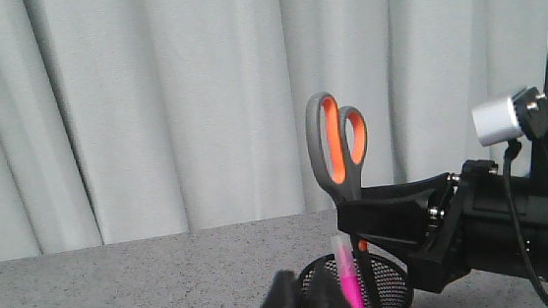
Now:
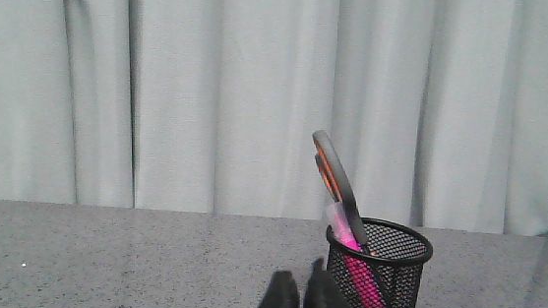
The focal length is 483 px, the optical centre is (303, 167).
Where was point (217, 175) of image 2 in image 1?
[184, 188]
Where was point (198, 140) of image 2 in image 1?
[153, 161]
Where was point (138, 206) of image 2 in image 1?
[107, 241]
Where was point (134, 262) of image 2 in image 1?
out of view
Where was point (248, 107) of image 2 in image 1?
[200, 112]
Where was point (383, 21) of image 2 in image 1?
out of view
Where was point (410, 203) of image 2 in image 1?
[393, 173]
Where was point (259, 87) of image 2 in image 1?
[207, 88]
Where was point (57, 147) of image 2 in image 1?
[1, 201]
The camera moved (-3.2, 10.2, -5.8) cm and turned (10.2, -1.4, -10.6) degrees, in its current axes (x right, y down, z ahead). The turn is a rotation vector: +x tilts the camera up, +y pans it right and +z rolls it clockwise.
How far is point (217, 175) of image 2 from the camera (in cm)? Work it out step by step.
In image 1: (184, 188)
Lens distortion: small
Corrected for the turn = (184, 188) rotated by (-10.2, 1.4, 10.6) degrees = (184, 253)
Parallax in y = 253 - 175 = 78 px
Pixels from centre = 253 - 167 = 86 px
Depth = (focal length * move down - pixels from centre * move ahead) / parallax = (483 * 10.2 - 86 * (-5.8)) / 78 = (4926.6 - (-498.8)) / 78 = 5425.4 / 78 = 69.6 cm
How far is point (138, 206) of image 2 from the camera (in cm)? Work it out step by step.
In image 1: (107, 241)
Lens distortion: small
Corrected for the turn = (107, 241) rotated by (-10.2, 1.4, 10.6) degrees = (95, 293)
Parallax in y = 293 - 206 = 87 px
Pixels from centre = 293 - 167 = 126 px
Depth = (focal length * move down - pixels from centre * move ahead) / parallax = (483 * 10.2 - 126 * (-5.8)) / 87 = (4926.6 - (-730.8)) / 87 = 5657.4 / 87 = 65.0 cm
